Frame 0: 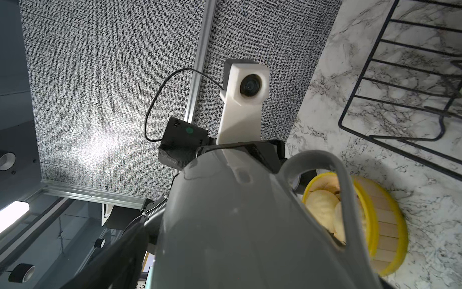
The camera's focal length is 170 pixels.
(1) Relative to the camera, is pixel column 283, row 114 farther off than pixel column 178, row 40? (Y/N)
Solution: Y.
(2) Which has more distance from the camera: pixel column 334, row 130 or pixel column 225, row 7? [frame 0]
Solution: Pixel column 225, row 7.
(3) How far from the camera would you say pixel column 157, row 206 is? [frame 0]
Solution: 444 millimeters.
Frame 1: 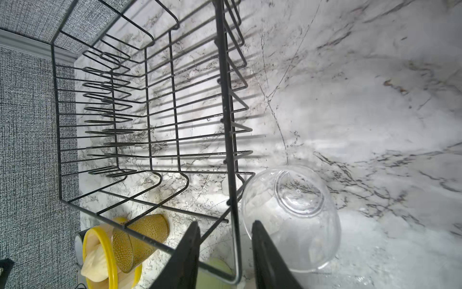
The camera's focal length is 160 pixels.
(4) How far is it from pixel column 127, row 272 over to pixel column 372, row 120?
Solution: 385 millimeters.
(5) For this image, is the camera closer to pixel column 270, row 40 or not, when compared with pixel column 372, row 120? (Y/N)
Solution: N.
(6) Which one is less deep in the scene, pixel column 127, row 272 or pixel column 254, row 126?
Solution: Pixel column 254, row 126.
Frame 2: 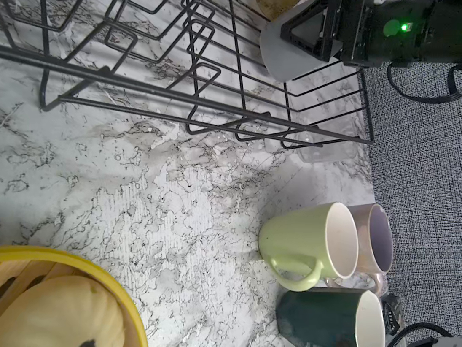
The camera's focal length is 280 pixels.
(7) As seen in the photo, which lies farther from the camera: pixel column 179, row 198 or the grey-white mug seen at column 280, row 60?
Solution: The grey-white mug seen at column 280, row 60.
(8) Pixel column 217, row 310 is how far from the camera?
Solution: 311 millimeters.
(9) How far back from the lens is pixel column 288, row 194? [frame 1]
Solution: 197 millimeters.
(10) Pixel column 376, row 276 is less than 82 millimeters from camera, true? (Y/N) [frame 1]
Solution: N.
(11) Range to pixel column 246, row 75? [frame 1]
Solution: 225 millimeters.
